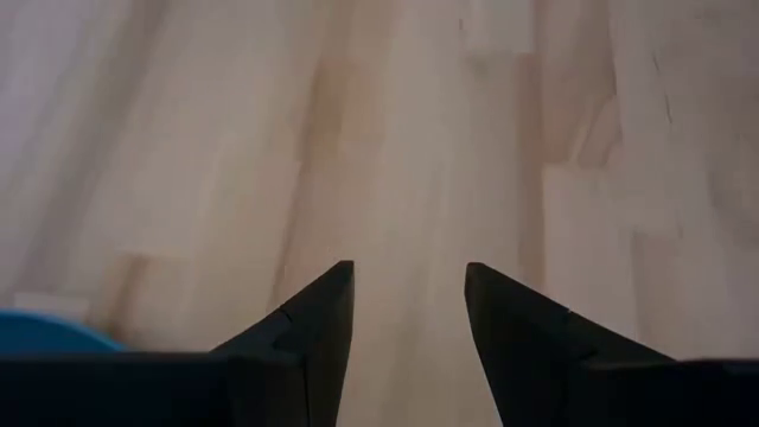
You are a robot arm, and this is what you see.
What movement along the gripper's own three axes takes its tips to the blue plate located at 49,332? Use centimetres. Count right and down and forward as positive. [-16.6, +5.6, +5.1]
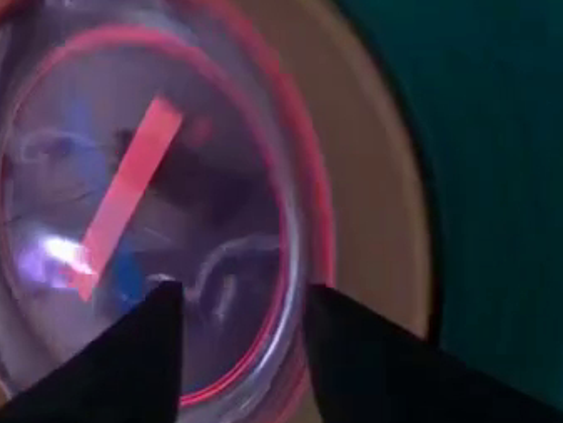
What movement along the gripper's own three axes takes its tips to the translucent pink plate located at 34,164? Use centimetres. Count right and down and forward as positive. [-6.7, -1.1, +8.0]
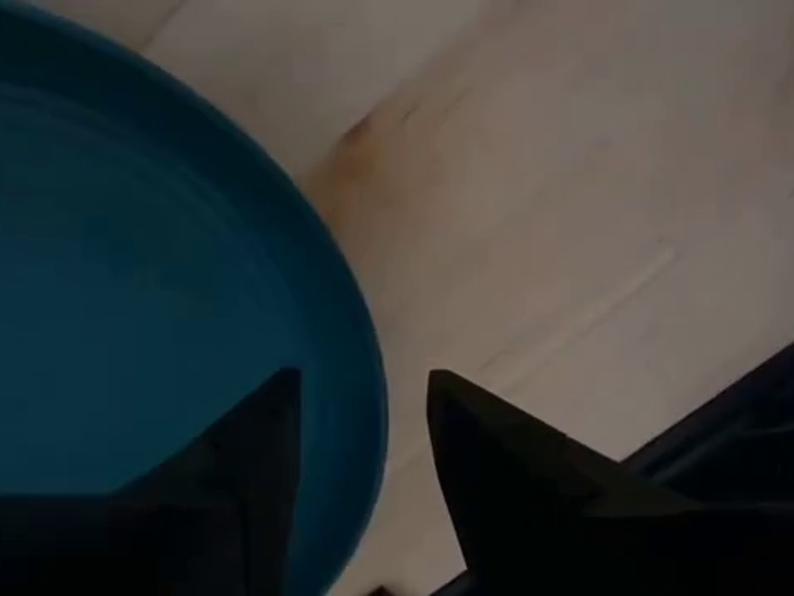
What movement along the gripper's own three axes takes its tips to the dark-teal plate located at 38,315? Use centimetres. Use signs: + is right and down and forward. [-8.5, -0.5, +3.3]
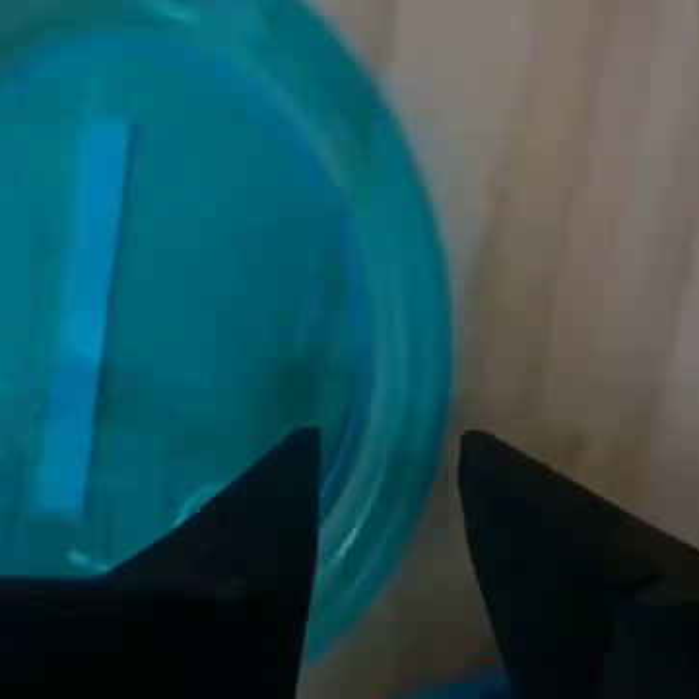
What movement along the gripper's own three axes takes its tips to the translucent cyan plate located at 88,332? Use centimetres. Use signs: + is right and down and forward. [-5.9, -1.9, +1.7]
